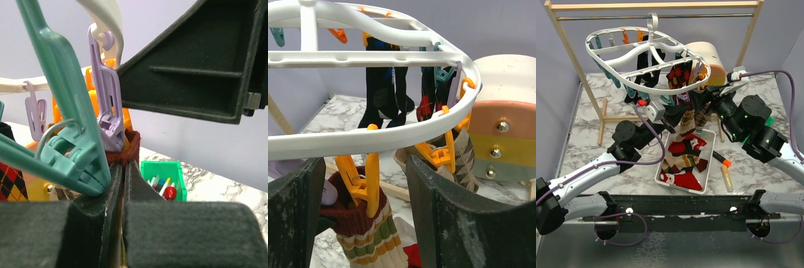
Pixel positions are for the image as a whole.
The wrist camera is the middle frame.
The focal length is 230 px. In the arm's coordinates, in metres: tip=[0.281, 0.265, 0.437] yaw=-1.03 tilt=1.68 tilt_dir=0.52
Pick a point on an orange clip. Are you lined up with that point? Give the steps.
Orange clip: pixel (371, 179)
Going straight down, the gripper lands at: (368, 171)
Gap right in the picture ≈ 0.000 m
Gap up in the picture ≈ -0.001 m
Picture right, in the arm's axes = (cos(yaw), sin(yaw)) = (cos(-1.03), sin(-1.03)) = (0.515, -0.857)
Picture up, in the arm's axes = (-sin(yaw), cos(yaw)) = (0.857, 0.515)
Move = gap right × picture right + gap up × picture up = 0.000 × (0.515, -0.857) + (-0.001) × (0.857, 0.515) = (-0.001, -0.001) m
Goal = tip + move = (0.281, 0.265) + (-0.001, -0.001) = (0.280, 0.264) m
Distance to move = √((-0.001)² + (-0.001)²) = 0.001 m
Lined up (within 0.02 m)? 0.001 < 0.02, so yes
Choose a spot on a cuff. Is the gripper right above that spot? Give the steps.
Cuff: pixel (354, 219)
Going straight down, the gripper lands at: (368, 171)
Gap right in the picture ≈ -0.022 m
Gap up in the picture ≈ -0.014 m
Picture right, in the arm's axes = (cos(yaw), sin(yaw)) = (cos(-1.03), sin(-1.03)) = (0.515, -0.857)
Picture up, in the arm's axes = (-sin(yaw), cos(yaw)) = (0.857, 0.515)
Move = gap right × picture right + gap up × picture up = -0.022 × (0.515, -0.857) + (-0.014) × (0.857, 0.515) = (-0.023, 0.012) m
Goal = tip + move = (0.281, 0.265) + (-0.023, 0.012) = (0.258, 0.277) m
Distance to move = √((-0.023)² + 0.012²) = 0.026 m
Lined up (within 0.02 m)? 0.026 ≥ 0.02, so no
